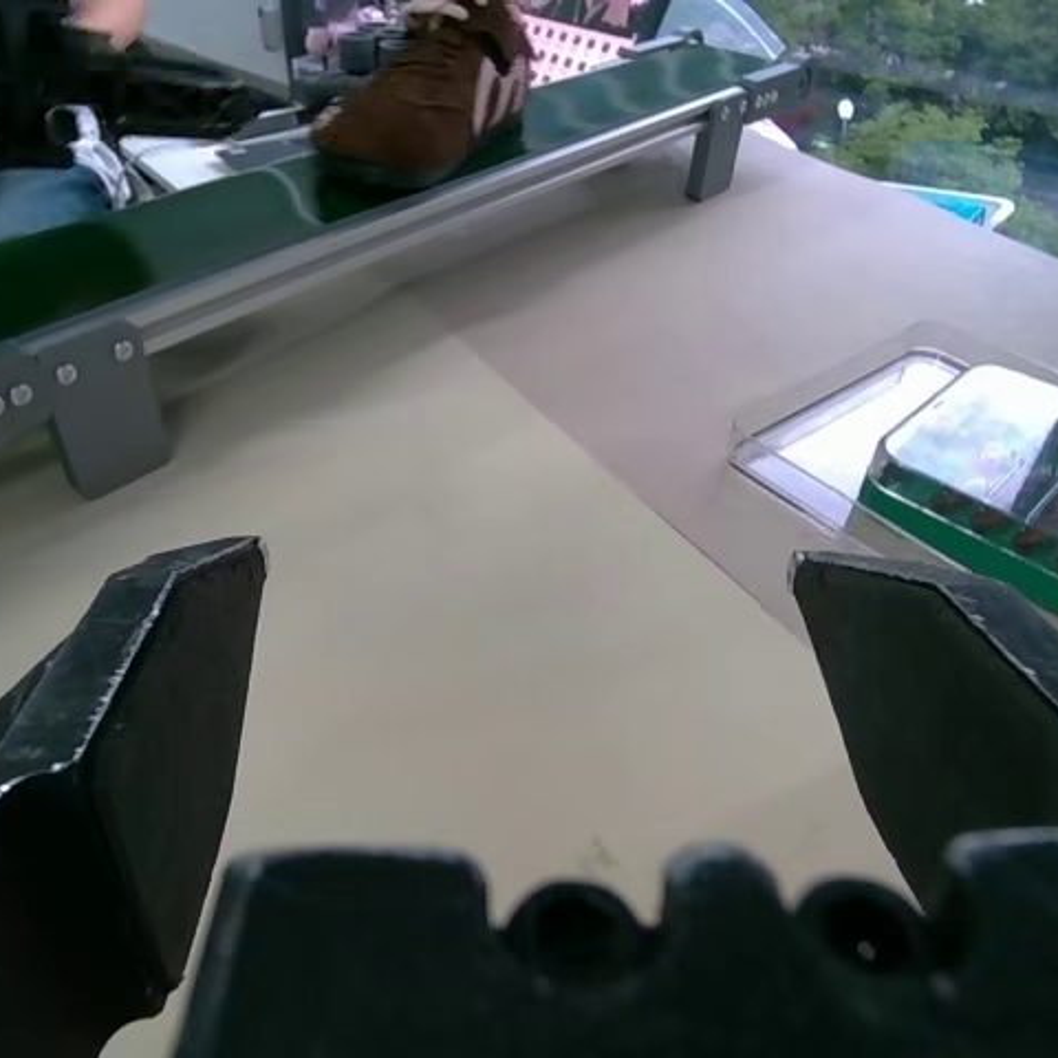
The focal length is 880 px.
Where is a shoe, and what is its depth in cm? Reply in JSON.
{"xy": [422, 91], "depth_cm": 40.4}
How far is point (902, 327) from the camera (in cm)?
48.1
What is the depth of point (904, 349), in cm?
46.0
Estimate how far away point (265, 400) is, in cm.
42.2
